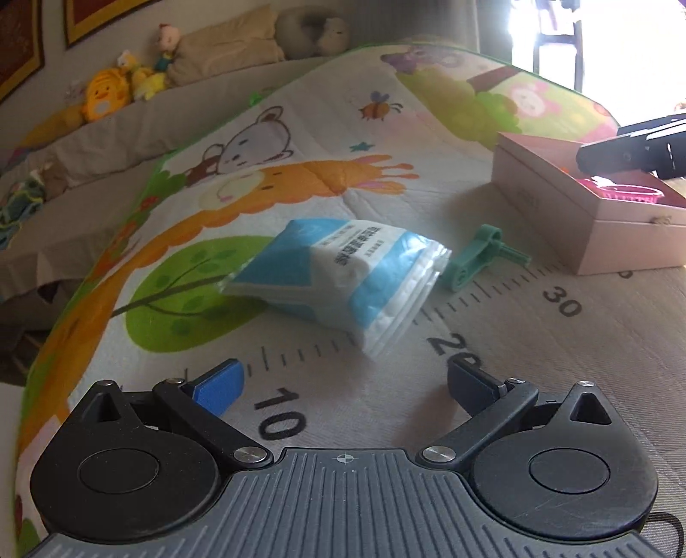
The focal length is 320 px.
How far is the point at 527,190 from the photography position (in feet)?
0.912

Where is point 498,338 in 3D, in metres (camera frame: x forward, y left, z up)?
(0.176, -0.093, -0.034)

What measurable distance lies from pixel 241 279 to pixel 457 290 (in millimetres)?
143

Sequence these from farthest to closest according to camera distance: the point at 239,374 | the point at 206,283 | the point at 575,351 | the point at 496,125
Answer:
the point at 496,125 → the point at 206,283 → the point at 575,351 → the point at 239,374

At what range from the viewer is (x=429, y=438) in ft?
0.430

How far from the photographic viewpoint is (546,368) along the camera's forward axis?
0.153m

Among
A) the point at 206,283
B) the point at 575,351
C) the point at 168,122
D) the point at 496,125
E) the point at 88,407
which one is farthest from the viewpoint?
the point at 168,122

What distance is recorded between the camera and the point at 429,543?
0.123ft

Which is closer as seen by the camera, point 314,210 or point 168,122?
point 314,210

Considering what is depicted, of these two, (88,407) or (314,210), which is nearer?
(88,407)

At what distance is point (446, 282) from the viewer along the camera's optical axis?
8.13 inches

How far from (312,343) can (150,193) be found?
67.2cm

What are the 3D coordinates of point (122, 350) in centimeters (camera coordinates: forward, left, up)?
(19.0, 16.1, -4.9)

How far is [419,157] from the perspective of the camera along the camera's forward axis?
465 mm

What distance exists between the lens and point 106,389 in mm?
77

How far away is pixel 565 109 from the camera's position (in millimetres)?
440

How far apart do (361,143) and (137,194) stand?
64.3 cm

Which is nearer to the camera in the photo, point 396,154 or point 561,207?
point 561,207

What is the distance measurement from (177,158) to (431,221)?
680 mm

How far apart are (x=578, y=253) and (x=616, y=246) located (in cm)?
4.1

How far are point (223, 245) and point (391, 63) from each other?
0.553 m

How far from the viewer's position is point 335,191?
0.359 metres

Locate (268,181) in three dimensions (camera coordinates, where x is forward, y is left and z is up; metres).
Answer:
(0.415, 0.103, 0.138)
